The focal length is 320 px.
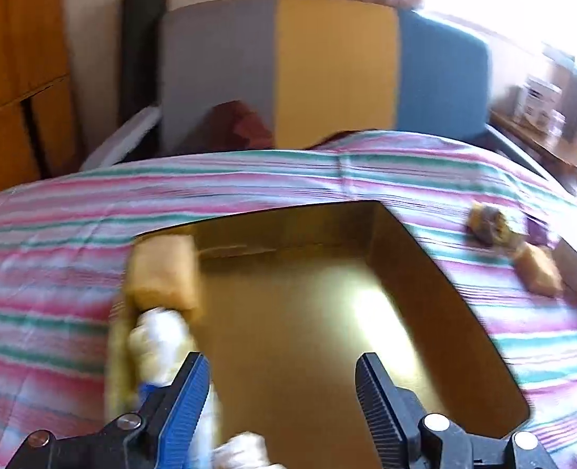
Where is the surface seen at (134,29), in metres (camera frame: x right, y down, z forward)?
(-0.523, -0.736, 0.874)

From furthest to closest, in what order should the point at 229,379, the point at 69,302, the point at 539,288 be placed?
the point at 539,288 → the point at 69,302 → the point at 229,379

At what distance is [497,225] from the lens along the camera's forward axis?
1.256 feet

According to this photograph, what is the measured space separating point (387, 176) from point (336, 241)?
211mm

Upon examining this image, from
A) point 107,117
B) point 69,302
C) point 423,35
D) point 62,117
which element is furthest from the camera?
point 107,117

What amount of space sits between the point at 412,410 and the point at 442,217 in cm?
42.6

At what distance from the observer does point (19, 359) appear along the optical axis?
228 mm

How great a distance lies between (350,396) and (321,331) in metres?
0.068

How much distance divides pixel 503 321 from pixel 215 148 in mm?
852

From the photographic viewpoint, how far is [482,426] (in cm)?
19.6

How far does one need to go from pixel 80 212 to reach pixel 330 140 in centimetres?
50.0

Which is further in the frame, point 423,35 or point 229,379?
point 423,35

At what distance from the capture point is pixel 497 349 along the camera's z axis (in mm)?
195

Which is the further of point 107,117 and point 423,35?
point 107,117

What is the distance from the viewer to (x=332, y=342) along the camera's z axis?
0.894 feet

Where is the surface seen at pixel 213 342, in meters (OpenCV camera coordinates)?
(-0.066, 0.094, 0.267)

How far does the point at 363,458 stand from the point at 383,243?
233 mm

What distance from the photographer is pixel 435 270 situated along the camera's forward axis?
271 mm

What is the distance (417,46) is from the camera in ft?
2.860

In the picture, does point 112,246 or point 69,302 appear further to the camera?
point 112,246

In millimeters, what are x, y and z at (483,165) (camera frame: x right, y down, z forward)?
(363, -139, 521)

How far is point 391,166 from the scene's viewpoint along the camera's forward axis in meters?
0.531

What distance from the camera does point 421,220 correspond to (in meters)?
0.431
